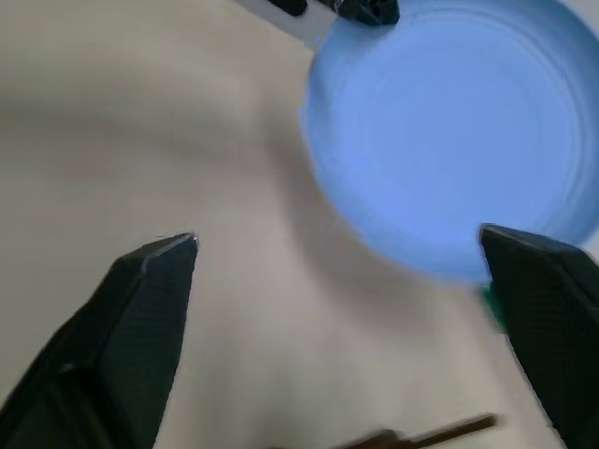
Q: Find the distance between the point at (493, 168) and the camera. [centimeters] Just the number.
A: 25.8
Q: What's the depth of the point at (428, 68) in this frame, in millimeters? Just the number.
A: 267
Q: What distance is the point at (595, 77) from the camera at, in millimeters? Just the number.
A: 254
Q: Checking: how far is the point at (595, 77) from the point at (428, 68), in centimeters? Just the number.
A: 10.5
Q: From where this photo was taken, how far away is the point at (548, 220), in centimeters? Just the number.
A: 25.2
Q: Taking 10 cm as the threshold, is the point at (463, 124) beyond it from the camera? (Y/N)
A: Y
